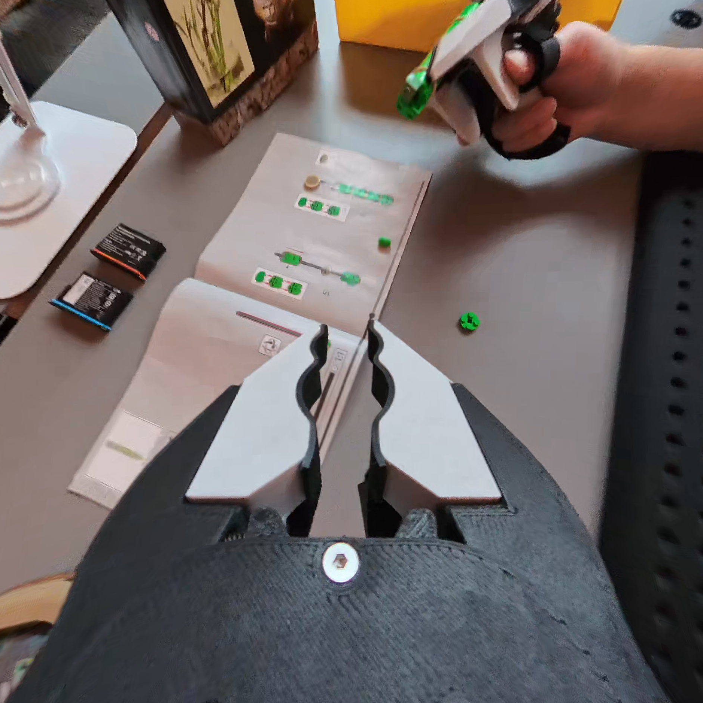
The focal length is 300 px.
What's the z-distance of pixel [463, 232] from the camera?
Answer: Depth: 29.1 cm.
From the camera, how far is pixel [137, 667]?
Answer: 4.0 cm.
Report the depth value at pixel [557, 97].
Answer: I'd estimate 23.6 cm.
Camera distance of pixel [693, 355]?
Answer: 22.8 cm from the camera.
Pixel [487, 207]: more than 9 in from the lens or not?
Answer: Yes.
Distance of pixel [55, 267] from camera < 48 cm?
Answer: Yes.
